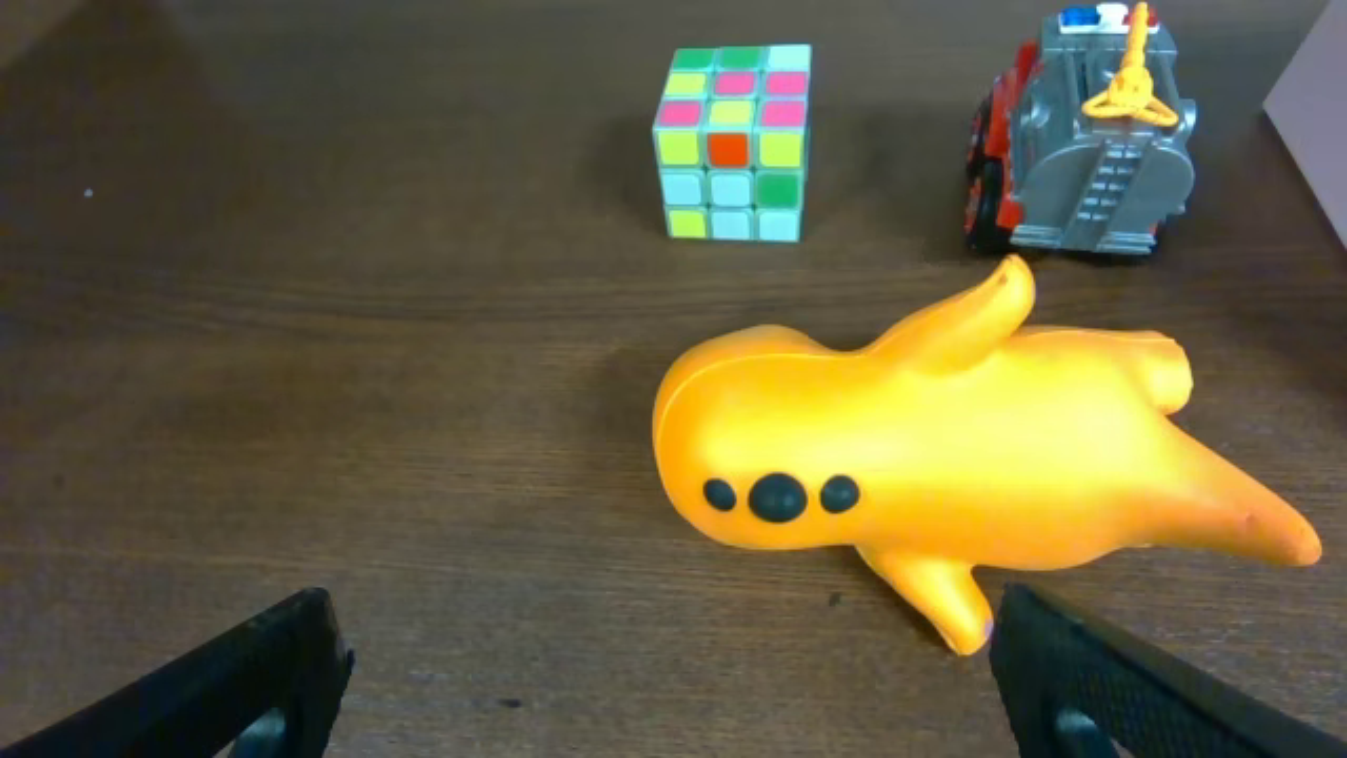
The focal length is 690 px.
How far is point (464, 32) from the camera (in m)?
0.437
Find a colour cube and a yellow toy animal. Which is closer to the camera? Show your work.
Colour cube: pixel (731, 118), depth ~ 25.2 cm
Yellow toy animal: pixel (956, 449), depth ~ 16.3 cm
Compare the depths: 16.3 < 25.2
Answer: yellow toy animal
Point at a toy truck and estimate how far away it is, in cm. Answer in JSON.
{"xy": [1082, 177], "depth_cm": 21.7}
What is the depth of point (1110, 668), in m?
0.071
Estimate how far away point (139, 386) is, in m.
0.288
